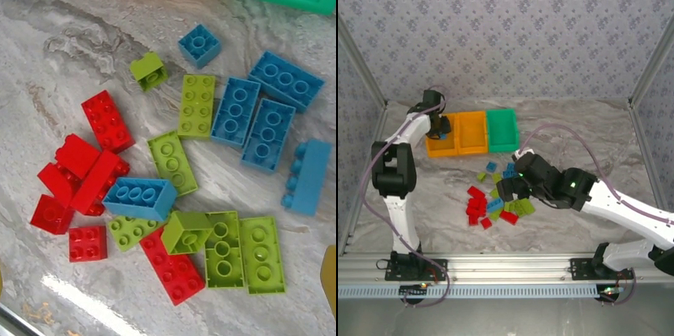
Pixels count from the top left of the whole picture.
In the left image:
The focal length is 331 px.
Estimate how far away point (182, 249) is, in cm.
28.2
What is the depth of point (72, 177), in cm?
32.3
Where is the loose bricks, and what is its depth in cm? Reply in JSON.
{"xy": [177, 161], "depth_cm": 32.0}
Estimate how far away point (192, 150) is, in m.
0.334
